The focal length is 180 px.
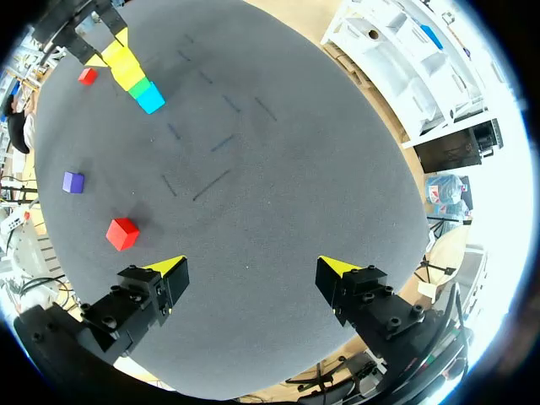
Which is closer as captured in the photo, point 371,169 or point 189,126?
point 189,126

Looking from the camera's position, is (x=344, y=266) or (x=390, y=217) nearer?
(x=344, y=266)

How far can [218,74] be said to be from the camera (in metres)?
0.21

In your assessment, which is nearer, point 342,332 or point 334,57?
point 342,332

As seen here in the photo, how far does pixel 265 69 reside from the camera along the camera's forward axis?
0.22 m

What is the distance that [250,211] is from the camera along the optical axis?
0.21m

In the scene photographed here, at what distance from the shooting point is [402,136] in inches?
41.10

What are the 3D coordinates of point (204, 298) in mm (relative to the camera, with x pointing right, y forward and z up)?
(-74, 204, -136)

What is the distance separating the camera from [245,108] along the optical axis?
21.5 cm

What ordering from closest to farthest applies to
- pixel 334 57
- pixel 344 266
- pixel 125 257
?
pixel 344 266 → pixel 125 257 → pixel 334 57

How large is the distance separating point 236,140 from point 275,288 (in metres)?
0.20

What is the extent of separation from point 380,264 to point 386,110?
139.0 centimetres

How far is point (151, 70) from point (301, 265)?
1.270ft

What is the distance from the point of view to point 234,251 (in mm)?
210

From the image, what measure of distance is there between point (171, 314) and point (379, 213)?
35.0cm

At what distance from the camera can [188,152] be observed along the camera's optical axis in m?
0.21

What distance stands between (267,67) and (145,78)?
174 millimetres

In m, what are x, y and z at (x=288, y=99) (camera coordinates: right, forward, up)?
(0.040, 0.221, 0.137)

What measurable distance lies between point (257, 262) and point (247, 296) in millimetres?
52

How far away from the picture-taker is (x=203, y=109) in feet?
0.69

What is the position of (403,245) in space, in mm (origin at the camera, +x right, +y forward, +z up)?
(264, 238, -88)

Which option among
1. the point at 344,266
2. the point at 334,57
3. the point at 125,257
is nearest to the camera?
the point at 344,266

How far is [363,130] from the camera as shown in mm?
232
